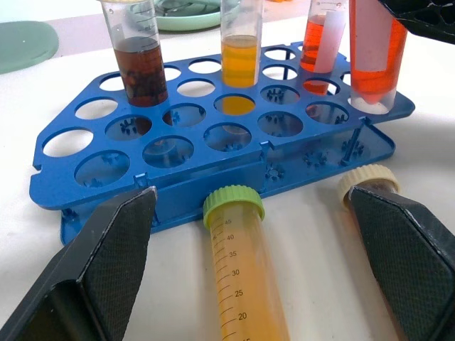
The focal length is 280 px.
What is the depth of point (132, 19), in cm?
15.6
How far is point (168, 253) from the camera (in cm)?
15.9
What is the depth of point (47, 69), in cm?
33.9
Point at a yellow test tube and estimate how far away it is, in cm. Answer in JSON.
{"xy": [245, 285], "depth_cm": 12.1}
